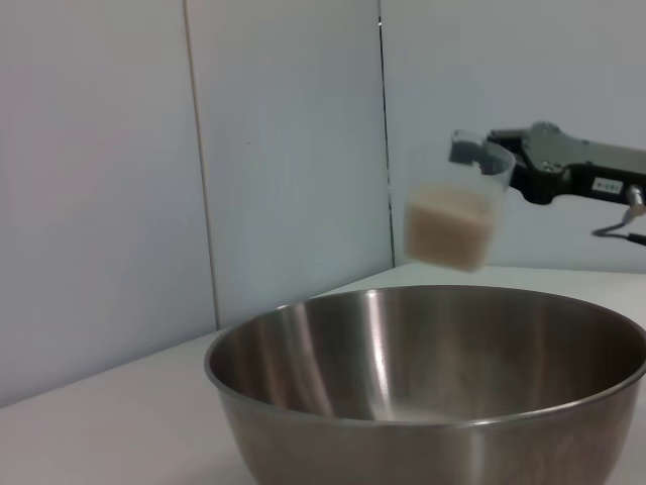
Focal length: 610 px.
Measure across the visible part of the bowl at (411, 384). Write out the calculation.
Actual span ~ 17.1 cm
Edges: (216, 385), (638, 385)
Span in pixels = 638 - 216 = 422 px
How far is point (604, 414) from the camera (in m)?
0.231
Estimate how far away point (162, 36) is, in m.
0.622
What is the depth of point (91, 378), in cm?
56.2
